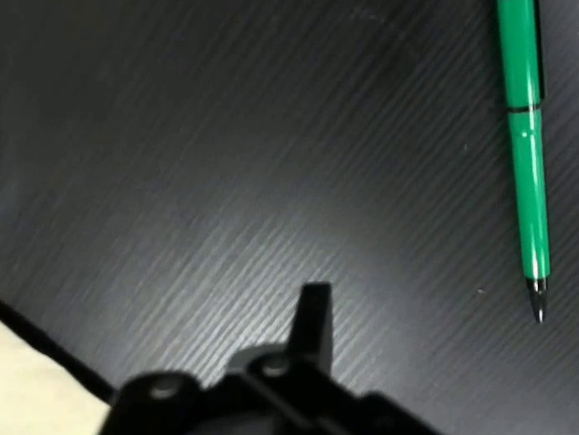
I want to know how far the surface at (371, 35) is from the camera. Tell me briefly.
From the viewpoint of this photo, the surface at (371, 35) is 0.211 m away.
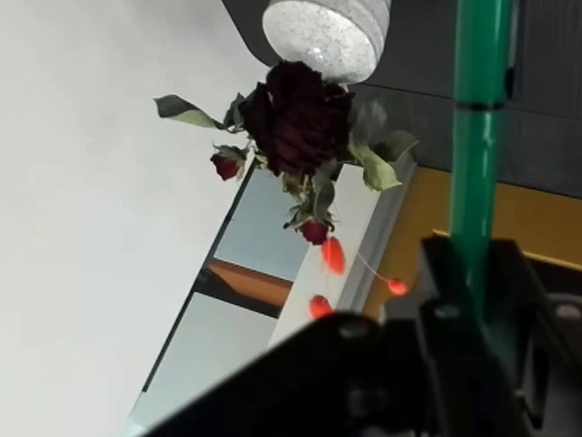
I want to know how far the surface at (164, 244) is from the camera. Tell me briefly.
From the viewpoint of this photo, the surface at (164, 244) is 0.716 m away.
